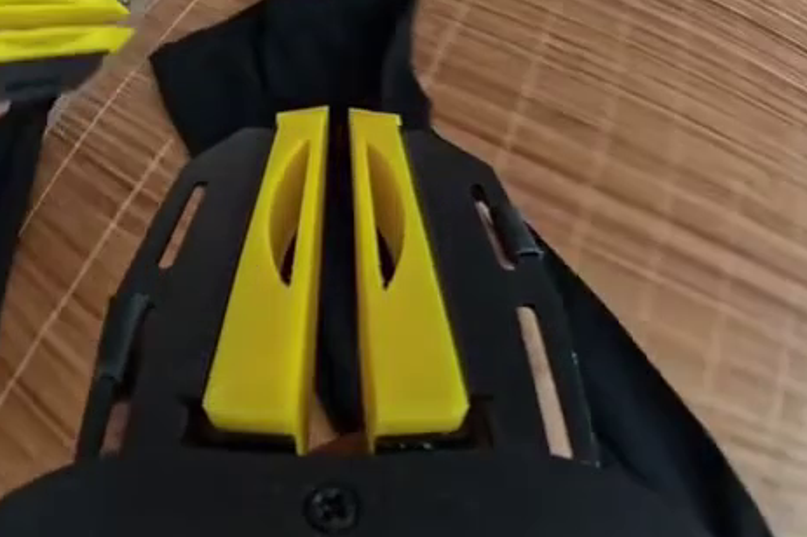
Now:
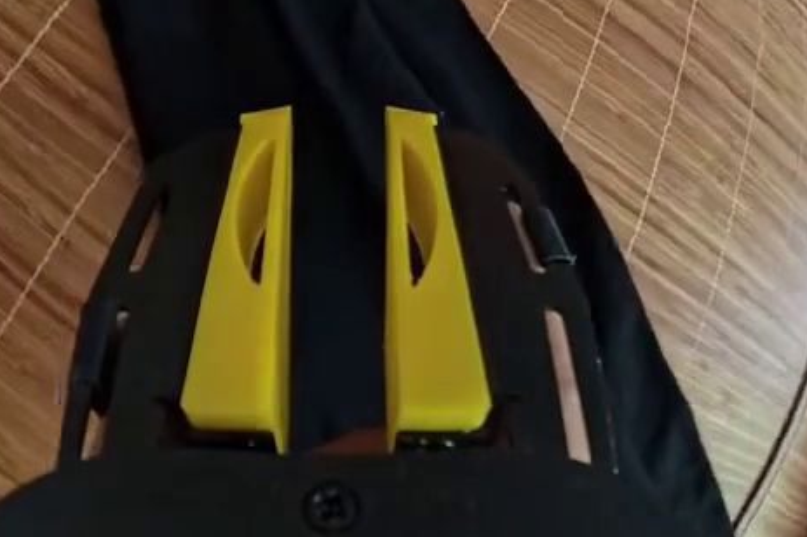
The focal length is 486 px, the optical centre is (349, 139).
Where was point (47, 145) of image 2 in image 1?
hidden
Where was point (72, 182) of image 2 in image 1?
hidden
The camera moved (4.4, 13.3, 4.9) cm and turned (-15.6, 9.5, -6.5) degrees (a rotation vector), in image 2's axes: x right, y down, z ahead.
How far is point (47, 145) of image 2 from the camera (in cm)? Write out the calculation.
In image 1: hidden, so can't triangulate
Depth ≈ 23.3 cm
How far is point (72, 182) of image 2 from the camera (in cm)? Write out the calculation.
In image 1: hidden, so can't triangulate
Depth ≈ 23.1 cm
